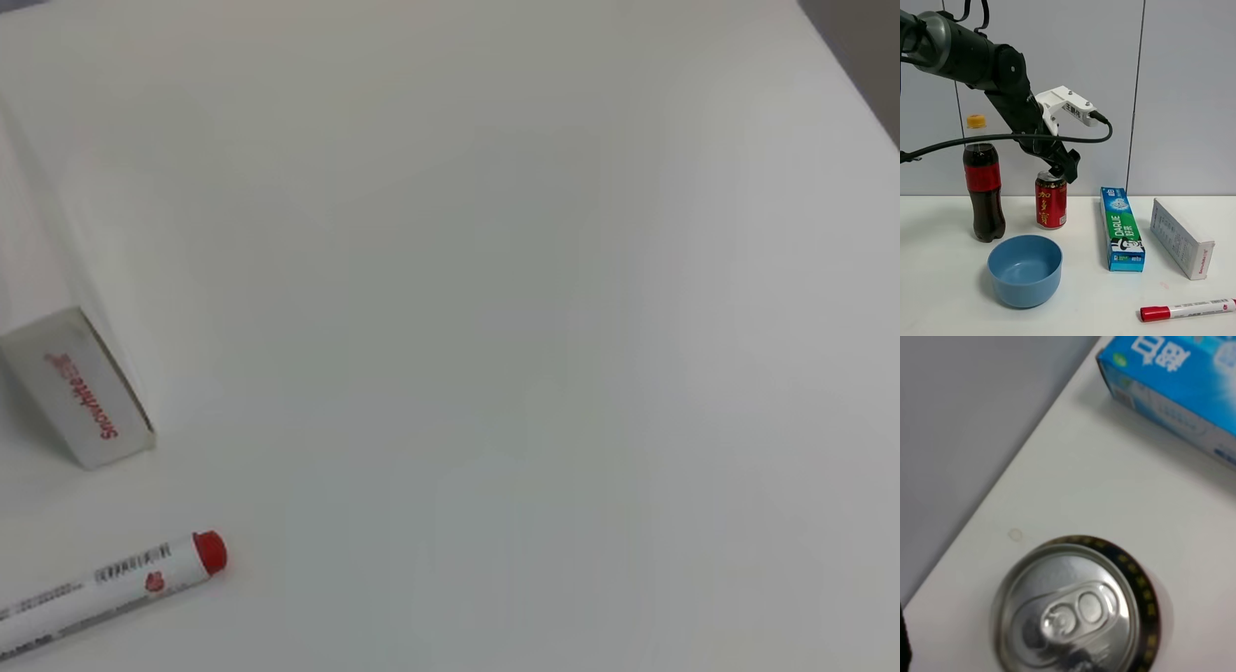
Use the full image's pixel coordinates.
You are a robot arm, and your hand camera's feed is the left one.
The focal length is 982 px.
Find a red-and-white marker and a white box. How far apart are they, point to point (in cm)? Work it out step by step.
Red-and-white marker: pixel (29, 616), depth ~ 38.8 cm
White box: pixel (29, 294), depth ~ 40.5 cm
Gap in the image plane ~ 12.9 cm
Depth gap = 40.5 - 38.8 = 1.7 cm
Straight-line distance = sqrt(gap in the image plane**2 + depth gap**2) = sqrt(12.9**2 + 1.7**2) = 13.0 cm
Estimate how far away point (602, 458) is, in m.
0.443
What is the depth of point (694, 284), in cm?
51.3
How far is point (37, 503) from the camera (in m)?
0.444
